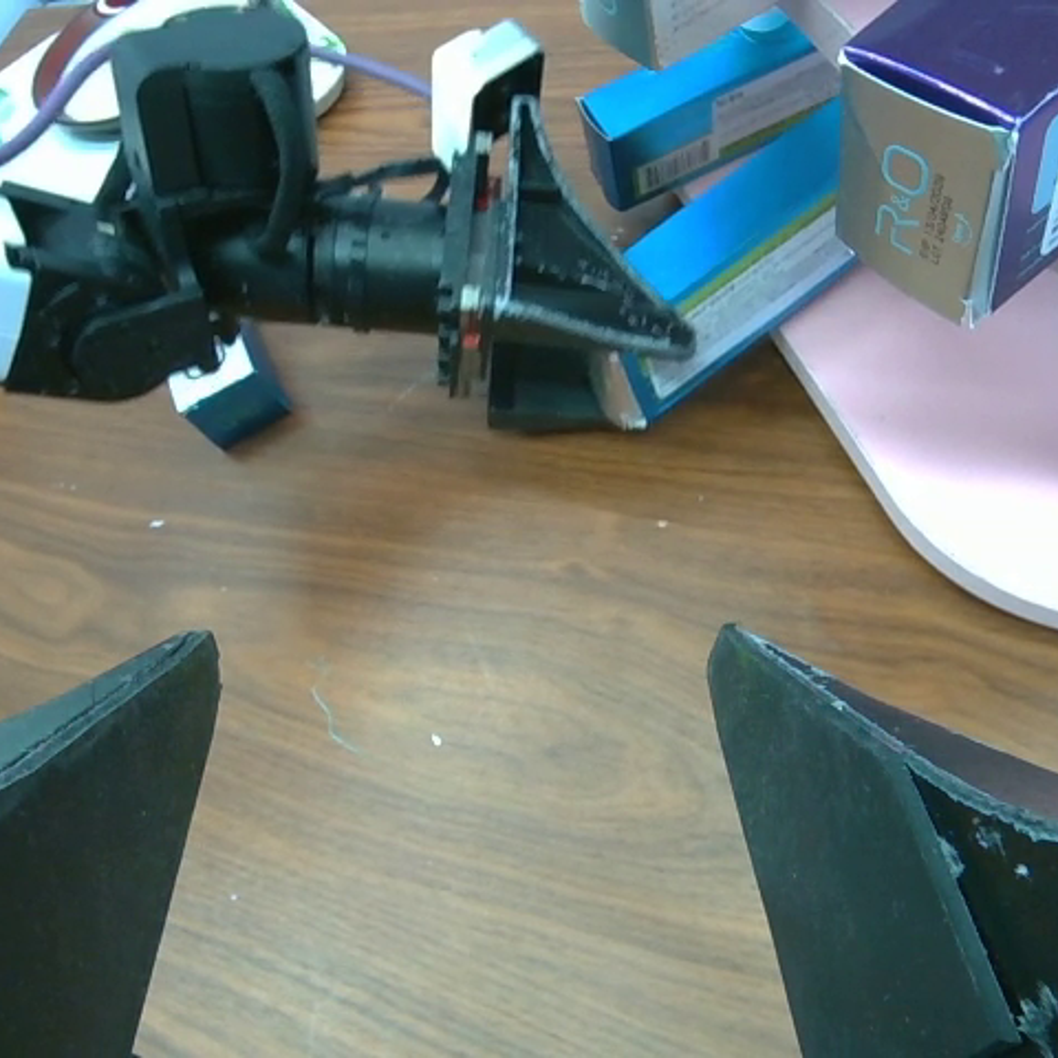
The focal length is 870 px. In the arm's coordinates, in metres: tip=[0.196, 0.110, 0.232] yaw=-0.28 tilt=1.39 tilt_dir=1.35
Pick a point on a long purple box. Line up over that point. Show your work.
Long purple box: pixel (997, 115)
Spot straight below the gripper: (635, 852)
Gap right in the picture ≈ 0.102 m
Gap up in the picture ≈ 0.081 m
Picture right, in the arm's axes = (cos(yaw), sin(yaw)) = (cos(-0.28), sin(-0.28)) = (0.961, -0.276)
Picture up, in the arm's axes = (-sin(yaw), cos(yaw)) = (0.276, 0.961)
Move = gap right * picture right + gap up * picture up = 0.102 * (0.961, -0.276) + 0.081 * (0.276, 0.961) = (0.120, 0.050) m
Target = tip + move = (0.196, 0.110) + (0.120, 0.050) = (0.316, 0.160) m
Length of the move = sqrt(0.120^2 + 0.050^2) = 0.130 m
Lined up already (within 0.02 m)? 0.130 >= 0.02, so no
